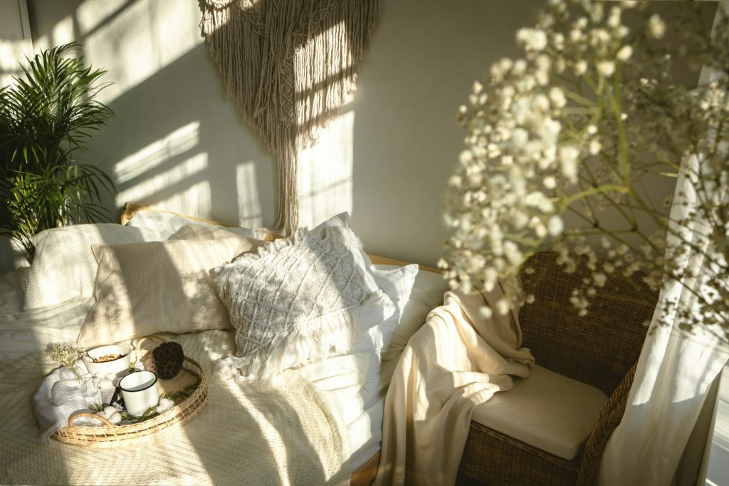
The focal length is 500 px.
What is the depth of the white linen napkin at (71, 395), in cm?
144.8
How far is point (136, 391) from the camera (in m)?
1.419
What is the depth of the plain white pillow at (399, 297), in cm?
194.2
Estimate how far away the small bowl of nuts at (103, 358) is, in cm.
160.2
